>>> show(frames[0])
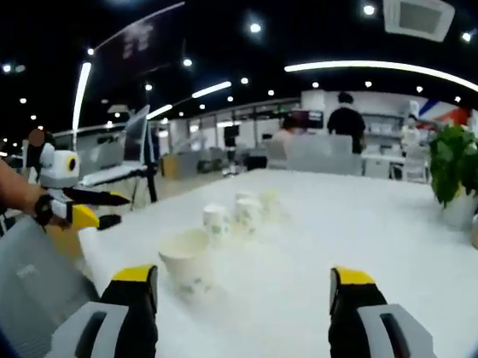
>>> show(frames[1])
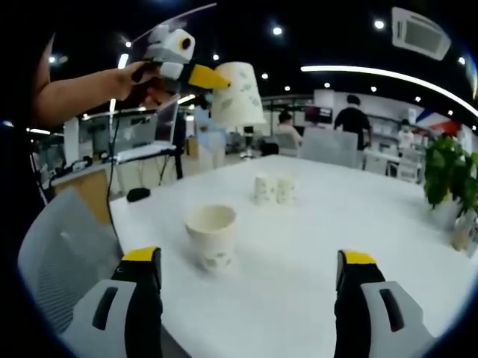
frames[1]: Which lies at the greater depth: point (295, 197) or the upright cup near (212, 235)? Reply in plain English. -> For point (295, 197) versus the upright cup near (212, 235), the deeper object is point (295, 197).
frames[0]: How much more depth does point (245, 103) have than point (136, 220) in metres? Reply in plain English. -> Along the optical axis, point (245, 103) is offset behind point (136, 220) by 4.703 meters.
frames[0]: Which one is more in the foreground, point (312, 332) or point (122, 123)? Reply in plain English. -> Of the two, point (312, 332) and point (122, 123), the one nearest the camera is point (312, 332).
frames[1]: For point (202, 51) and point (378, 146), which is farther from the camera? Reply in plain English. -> Ranking point (202, 51) and point (378, 146) by depth, the farther comes out as point (378, 146).
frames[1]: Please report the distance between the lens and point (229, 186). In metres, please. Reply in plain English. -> Point (229, 186) is at a depth of 0.596 meters.
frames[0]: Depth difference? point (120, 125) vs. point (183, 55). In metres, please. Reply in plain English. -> Depth-wise, point (120, 125) exceeds point (183, 55) by 4.368 meters.
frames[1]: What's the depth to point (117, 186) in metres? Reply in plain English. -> The depth of point (117, 186) is 1.584 meters.
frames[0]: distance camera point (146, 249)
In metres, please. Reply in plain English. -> The depth of point (146, 249) is 0.345 meters.
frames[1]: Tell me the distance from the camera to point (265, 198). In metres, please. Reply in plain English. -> The scene depth at point (265, 198) is 0.442 meters.
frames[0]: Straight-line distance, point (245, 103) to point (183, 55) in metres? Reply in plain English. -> The Euclidean distance from point (245, 103) to point (183, 55) measures 5.043 meters.
